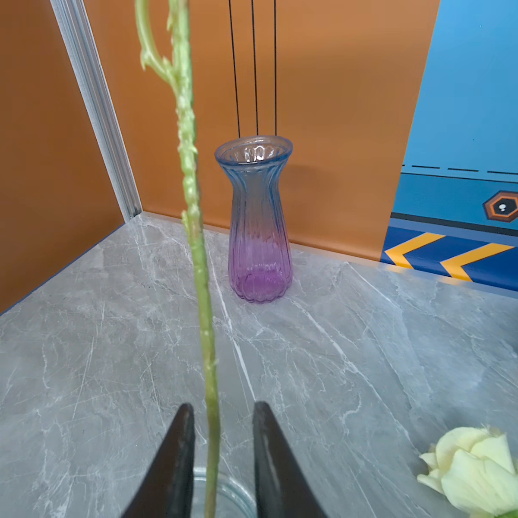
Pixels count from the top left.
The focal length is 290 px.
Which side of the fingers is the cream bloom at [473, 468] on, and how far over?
Roughly 0.208m right.
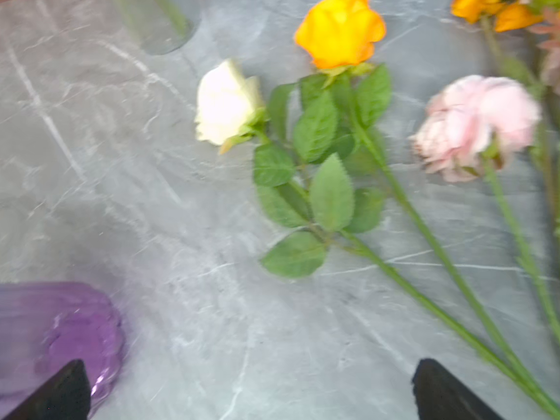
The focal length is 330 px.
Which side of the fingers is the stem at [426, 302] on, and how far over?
Roughly 0.123m right.
